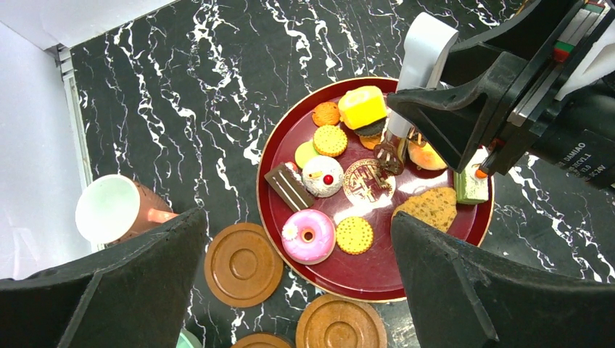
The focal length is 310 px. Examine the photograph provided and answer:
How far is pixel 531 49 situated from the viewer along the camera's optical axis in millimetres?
179

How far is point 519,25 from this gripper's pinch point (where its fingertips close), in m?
0.163

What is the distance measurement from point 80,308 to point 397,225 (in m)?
0.117

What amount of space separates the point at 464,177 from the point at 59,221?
57.9 cm

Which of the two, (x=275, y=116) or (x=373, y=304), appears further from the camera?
(x=275, y=116)

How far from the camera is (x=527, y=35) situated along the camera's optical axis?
0.175 meters

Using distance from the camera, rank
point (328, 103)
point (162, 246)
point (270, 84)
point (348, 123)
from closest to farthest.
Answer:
point (162, 246) → point (348, 123) → point (328, 103) → point (270, 84)

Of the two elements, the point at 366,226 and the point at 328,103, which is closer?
the point at 366,226

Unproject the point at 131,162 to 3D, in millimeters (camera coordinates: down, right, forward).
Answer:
(-24, -270, 495)

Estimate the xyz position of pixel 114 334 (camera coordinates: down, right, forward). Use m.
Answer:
(0.040, -0.047, 0.078)

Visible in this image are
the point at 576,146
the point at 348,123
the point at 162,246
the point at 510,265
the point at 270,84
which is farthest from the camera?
the point at 270,84

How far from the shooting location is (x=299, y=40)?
1.683 feet

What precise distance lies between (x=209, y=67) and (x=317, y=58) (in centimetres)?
18.0

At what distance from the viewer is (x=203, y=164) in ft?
1.560

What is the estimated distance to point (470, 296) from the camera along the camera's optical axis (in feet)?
0.262

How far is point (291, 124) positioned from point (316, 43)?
5.91 inches

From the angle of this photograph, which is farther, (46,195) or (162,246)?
(46,195)

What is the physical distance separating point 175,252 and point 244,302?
317 millimetres

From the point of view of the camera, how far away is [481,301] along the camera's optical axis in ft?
0.247

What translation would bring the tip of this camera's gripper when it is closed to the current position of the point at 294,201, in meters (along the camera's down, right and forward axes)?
(0.014, -0.008, 0.268)

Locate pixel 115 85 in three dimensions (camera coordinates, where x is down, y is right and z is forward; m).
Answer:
(-0.161, -0.325, 0.542)

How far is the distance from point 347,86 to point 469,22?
22.0cm

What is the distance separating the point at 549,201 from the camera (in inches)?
15.43

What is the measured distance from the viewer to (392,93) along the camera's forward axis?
24.4 centimetres

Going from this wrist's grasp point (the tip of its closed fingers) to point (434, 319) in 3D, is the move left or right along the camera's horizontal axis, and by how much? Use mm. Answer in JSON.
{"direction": "right", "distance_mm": 46}

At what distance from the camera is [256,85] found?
50.1cm

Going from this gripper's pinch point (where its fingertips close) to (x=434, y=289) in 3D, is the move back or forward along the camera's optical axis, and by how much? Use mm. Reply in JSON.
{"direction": "back", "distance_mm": 48}
